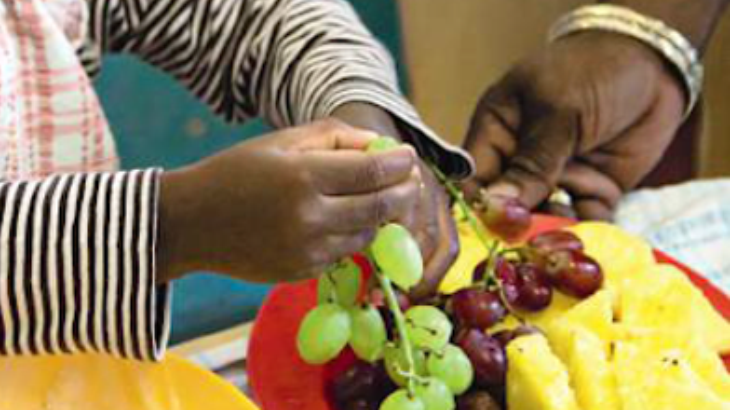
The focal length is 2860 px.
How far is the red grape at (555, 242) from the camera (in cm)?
109.7
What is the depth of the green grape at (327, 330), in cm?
100.4
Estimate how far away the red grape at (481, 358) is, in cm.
102.7
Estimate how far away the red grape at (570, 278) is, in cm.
107.5
